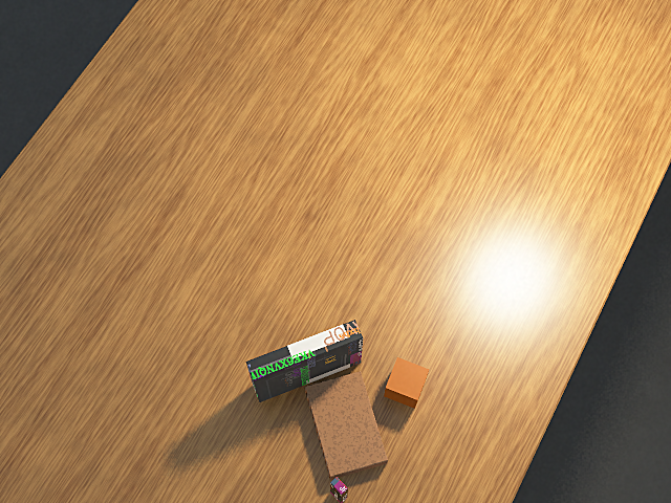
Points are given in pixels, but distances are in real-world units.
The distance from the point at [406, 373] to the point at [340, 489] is 142 mm.
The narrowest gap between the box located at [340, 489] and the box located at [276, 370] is 111 mm.
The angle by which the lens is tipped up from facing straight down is 23 deg.
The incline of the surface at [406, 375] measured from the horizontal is 0 deg.
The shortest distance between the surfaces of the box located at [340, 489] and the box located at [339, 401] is 8 mm.
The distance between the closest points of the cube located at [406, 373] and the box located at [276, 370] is 36 mm.
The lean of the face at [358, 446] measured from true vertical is 90 deg.
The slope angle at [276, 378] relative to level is 90 deg.
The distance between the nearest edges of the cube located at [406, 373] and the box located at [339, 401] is 18 mm.
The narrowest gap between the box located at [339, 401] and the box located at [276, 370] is 6 mm.
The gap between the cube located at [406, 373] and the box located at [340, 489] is 106 mm.
